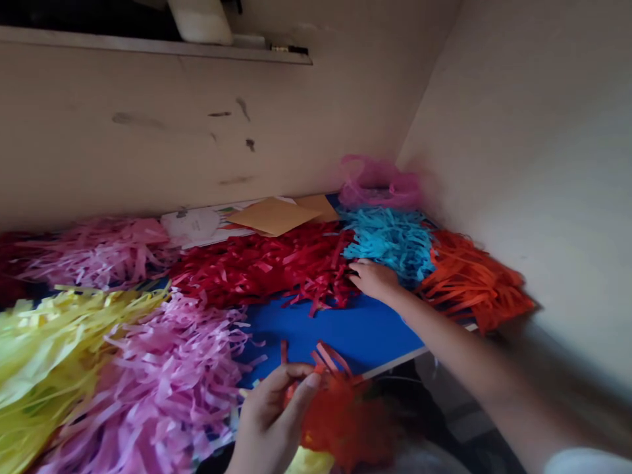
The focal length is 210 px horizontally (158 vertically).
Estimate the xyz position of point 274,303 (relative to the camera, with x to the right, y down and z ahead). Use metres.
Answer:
(-0.078, 0.173, 0.417)

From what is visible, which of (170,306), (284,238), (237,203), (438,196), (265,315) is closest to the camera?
(170,306)

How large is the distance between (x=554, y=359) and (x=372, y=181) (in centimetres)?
69.5

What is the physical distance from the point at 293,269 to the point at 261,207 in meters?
0.275

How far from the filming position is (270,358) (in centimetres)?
34.8

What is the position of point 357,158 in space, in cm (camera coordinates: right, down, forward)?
(9.8, -24.4, 47.4)

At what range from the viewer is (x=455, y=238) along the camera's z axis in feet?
1.667

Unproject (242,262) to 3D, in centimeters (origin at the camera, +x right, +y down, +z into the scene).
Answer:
(-14.7, 7.0, 44.1)

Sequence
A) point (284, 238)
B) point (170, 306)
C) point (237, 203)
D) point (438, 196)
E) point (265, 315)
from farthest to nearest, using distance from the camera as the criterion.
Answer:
point (237, 203) > point (438, 196) > point (284, 238) > point (265, 315) > point (170, 306)

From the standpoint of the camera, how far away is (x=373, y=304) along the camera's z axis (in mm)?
405

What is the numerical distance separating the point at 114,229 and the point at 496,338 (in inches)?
39.71

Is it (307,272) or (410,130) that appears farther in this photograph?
(410,130)

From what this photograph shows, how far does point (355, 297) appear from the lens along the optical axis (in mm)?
416

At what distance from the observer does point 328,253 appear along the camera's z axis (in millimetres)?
456

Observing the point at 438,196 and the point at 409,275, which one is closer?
the point at 409,275

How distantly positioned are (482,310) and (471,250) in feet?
0.579

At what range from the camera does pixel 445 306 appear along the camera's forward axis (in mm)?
381

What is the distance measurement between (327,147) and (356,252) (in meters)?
0.373

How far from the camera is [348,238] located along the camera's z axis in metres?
0.473

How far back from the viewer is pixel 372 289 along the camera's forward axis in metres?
0.375

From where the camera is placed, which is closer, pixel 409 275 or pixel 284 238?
pixel 409 275

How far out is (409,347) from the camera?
40.3 centimetres

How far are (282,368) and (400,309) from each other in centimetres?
22.0
